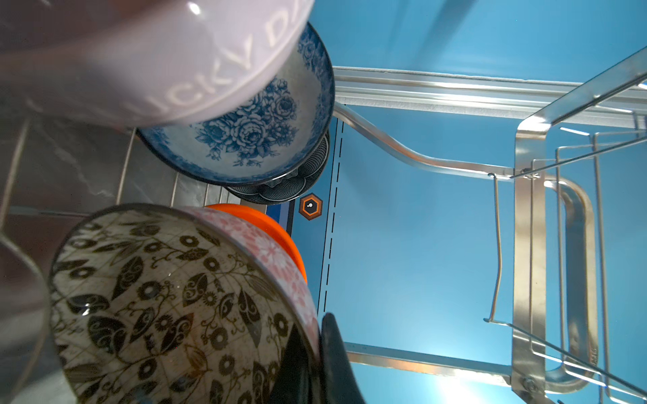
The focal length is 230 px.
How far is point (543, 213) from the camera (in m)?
0.226
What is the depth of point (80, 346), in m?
0.100
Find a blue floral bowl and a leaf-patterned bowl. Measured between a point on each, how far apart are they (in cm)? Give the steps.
Blue floral bowl: pixel (246, 147), depth: about 17.3 cm
Leaf-patterned bowl: pixel (180, 296), depth: about 12.2 cm
Offset across the image: about 8.7 cm
Depth offset = 17.3 - 12.2 = 5.1 cm
Distance = sqrt(offset across the image^2 + depth offset^2) = sqrt(8.7^2 + 5.1^2) = 10.1 cm
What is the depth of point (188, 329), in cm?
11.9
